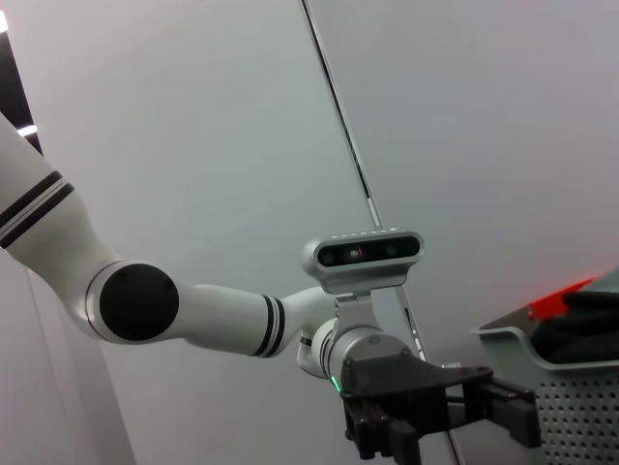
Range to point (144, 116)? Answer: ~76.1 centimeters
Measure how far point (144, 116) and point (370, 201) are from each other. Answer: ~31.2 centimeters
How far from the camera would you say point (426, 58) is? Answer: ~71.6 centimeters
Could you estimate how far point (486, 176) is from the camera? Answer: ~71.8 centimeters
